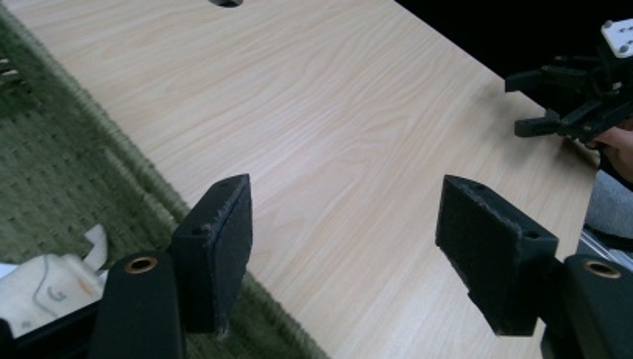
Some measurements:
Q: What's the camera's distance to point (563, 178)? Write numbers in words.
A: seventeen inches
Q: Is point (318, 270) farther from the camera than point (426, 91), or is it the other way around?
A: point (426, 91)
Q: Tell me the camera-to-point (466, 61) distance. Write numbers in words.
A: twenty inches
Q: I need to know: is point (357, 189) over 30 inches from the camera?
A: no
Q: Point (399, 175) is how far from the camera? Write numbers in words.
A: fourteen inches
